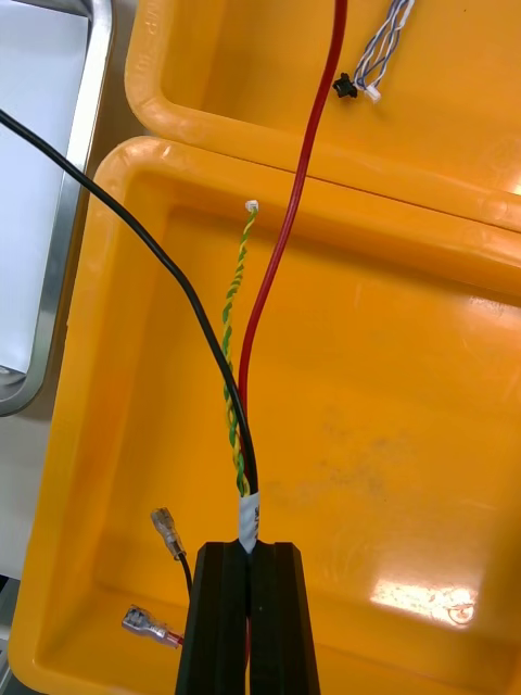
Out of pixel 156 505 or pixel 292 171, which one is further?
pixel 156 505

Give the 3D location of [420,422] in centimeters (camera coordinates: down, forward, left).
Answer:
(4.8, 26.8, -10.6)

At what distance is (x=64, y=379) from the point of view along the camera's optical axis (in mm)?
208

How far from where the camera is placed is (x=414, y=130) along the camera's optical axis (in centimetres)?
24.0

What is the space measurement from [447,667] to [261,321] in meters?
0.276

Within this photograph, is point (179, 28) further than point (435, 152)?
No

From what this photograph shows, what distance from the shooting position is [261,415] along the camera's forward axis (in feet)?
0.898

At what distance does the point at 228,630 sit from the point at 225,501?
21.1 centimetres

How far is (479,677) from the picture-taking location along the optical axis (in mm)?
297

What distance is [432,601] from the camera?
0.948 ft

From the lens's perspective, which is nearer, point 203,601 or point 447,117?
point 203,601

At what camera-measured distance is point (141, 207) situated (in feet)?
0.697

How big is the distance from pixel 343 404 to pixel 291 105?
17.9cm

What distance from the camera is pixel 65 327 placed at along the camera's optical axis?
267mm

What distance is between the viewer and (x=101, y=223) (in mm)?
194

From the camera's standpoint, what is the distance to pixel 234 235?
0.256 m

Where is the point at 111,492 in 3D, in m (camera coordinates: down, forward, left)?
(0.098, 0.288, 0.094)

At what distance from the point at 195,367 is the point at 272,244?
0.089 m

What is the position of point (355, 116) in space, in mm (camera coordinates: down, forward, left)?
(-131, 241, -59)

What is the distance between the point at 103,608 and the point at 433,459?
24.1 centimetres

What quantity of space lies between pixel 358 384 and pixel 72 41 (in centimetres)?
26.1

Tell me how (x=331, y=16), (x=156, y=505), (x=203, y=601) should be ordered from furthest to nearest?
(x=156, y=505)
(x=331, y=16)
(x=203, y=601)

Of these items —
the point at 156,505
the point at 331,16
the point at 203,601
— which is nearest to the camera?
the point at 203,601
